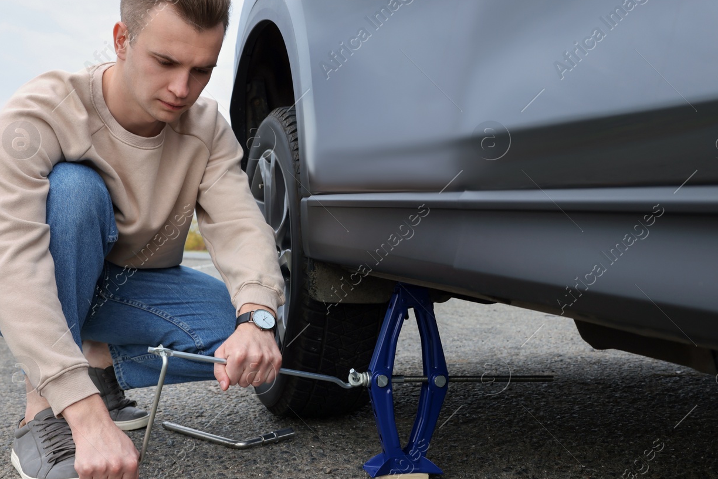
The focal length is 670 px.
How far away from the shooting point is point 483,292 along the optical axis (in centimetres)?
93

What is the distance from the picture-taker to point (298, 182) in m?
1.45

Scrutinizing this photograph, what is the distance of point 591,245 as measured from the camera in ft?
2.43

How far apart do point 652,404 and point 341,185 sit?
3.82 feet

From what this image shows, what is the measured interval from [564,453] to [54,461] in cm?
102

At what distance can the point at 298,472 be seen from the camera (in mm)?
1332

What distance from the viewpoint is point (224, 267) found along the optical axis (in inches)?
56.6

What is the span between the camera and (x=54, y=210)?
4.09 ft

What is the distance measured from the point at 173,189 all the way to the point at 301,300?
0.36m

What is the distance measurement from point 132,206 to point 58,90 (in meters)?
0.27

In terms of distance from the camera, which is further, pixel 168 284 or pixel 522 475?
pixel 168 284

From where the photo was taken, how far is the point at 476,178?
2.96ft

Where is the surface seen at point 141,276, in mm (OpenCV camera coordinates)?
(-498, 86, 1553)

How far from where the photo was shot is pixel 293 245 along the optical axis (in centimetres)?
147

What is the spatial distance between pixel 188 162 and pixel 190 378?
468 mm

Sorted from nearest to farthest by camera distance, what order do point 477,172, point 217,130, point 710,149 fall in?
point 710,149 → point 477,172 → point 217,130

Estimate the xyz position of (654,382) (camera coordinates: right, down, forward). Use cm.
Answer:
(93, 45, 208)

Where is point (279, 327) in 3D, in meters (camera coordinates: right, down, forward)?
(-0.19, 0.21, 1.63)

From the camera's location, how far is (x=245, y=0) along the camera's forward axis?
1.98 meters

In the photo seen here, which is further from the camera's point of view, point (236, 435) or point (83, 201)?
point (236, 435)

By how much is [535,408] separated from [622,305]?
1131 millimetres

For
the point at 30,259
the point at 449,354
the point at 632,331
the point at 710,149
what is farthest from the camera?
the point at 449,354

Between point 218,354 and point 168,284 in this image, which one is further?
point 168,284
